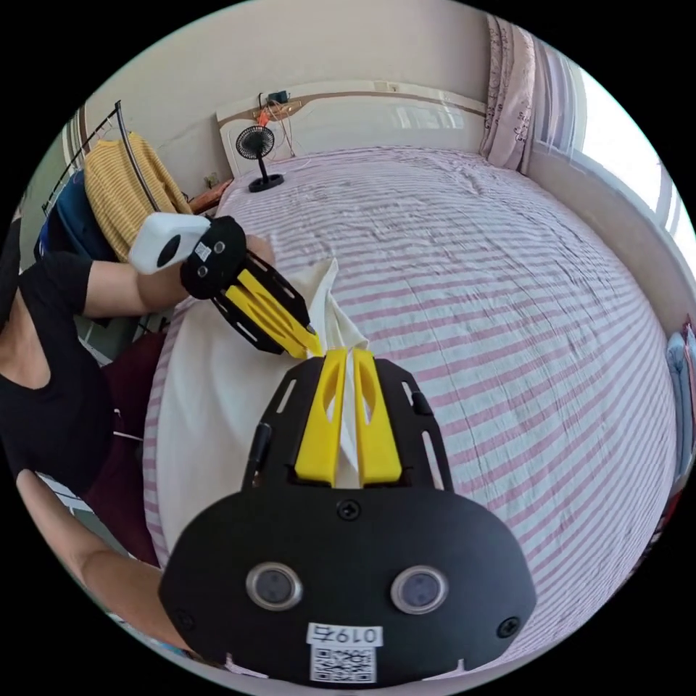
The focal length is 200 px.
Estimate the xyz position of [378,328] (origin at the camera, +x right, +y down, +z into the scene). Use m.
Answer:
(0.046, -0.039, 0.321)

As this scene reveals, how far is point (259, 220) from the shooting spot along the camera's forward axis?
606mm

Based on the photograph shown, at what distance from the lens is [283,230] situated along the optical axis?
54.1 cm

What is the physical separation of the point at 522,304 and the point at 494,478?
0.341 metres

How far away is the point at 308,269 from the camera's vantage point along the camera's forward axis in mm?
395

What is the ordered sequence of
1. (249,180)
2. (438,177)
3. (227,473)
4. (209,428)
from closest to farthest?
(227,473) < (209,428) < (438,177) < (249,180)

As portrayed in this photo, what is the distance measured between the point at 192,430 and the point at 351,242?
517 mm

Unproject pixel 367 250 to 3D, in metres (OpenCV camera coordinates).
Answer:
(0.041, -0.241, 0.447)

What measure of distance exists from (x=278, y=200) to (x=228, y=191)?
0.585 meters

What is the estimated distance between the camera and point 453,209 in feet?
1.784

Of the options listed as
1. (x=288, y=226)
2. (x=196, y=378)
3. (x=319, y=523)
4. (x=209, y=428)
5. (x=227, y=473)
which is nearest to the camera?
(x=319, y=523)

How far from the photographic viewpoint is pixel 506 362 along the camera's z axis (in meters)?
0.274

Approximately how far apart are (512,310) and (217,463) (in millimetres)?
572

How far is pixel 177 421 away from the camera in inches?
9.87

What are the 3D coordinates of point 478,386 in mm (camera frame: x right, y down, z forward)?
(189, 50, 262)

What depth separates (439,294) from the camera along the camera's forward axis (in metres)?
0.350

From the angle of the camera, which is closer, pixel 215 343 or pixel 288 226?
pixel 215 343

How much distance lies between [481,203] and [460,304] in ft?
2.131

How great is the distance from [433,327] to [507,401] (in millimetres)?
165

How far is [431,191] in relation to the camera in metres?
0.631

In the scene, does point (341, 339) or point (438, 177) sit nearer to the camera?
point (341, 339)

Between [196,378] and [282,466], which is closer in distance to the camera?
[282,466]

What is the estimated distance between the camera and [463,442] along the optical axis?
0.229 m
